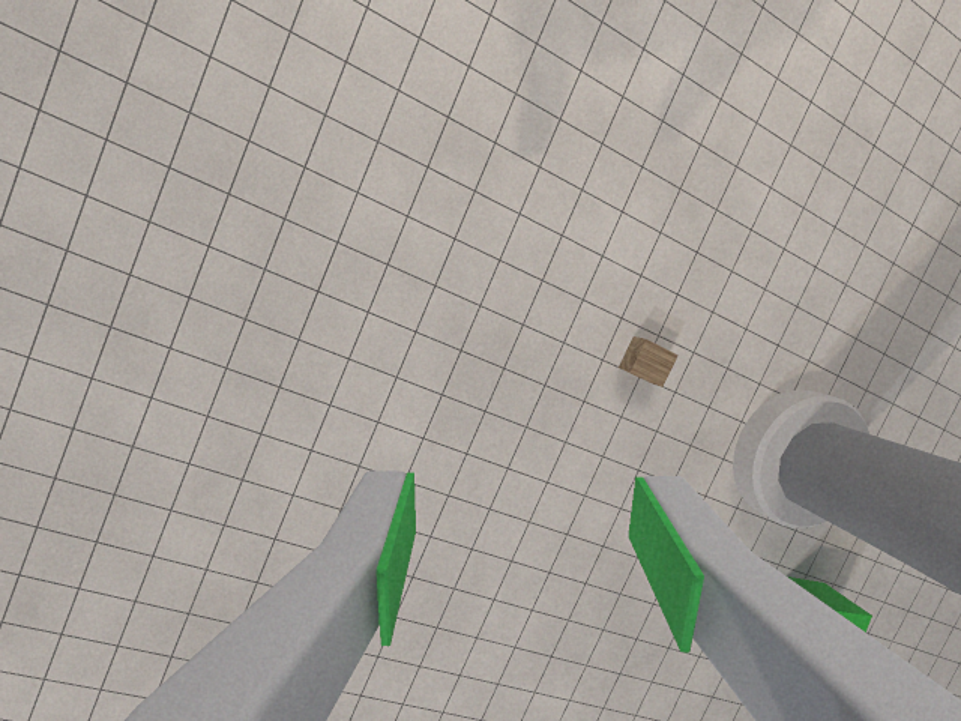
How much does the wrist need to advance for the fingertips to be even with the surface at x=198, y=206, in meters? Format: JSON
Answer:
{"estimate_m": 0.139}
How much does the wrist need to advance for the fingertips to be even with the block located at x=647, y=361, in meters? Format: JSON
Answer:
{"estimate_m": 0.161}
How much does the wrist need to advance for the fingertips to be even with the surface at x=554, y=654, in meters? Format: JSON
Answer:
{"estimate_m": 0.141}
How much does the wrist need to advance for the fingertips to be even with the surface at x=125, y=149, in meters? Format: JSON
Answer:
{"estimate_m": 0.136}
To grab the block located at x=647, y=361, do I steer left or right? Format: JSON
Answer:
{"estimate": "right"}
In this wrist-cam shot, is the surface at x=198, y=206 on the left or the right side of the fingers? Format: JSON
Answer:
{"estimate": "left"}
